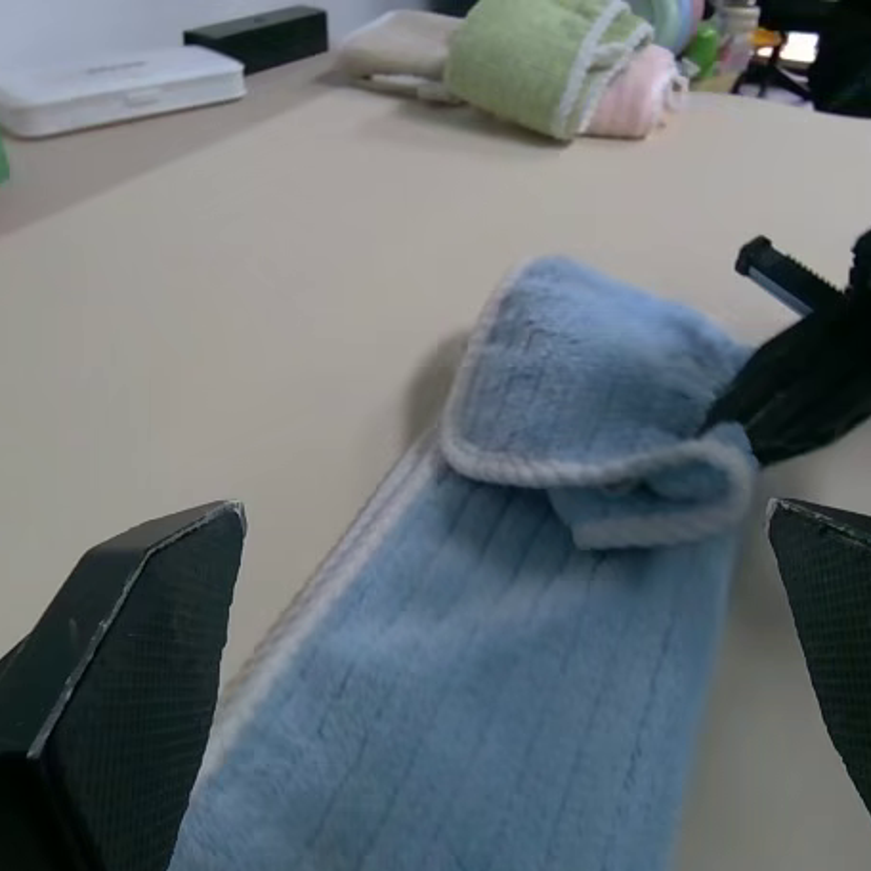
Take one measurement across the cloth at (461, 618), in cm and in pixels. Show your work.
Real span ≈ 11.7 cm
Edge pixels: (317, 574), (704, 692)
Apparent span = √((704 − 317)² + (692 − 574)²) = 405 px
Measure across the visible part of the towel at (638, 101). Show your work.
Real span ≈ 5.2 cm
Edge pixels: (614, 80), (663, 122)
Apparent span = √((663 − 614)² + (122 − 80)²) = 65 px
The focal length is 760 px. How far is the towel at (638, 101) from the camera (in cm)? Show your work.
Depth = focal length × real span ÷ apparent span = 760 × 5.2 ÷ 65 = 60.8 cm
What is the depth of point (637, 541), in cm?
22.4
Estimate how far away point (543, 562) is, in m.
0.227
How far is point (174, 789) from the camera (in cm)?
7.6
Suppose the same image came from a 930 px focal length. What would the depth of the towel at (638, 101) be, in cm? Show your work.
Depth = focal length × real span ÷ apparent span = 930 × 5.2 ÷ 65 = 74.4 cm
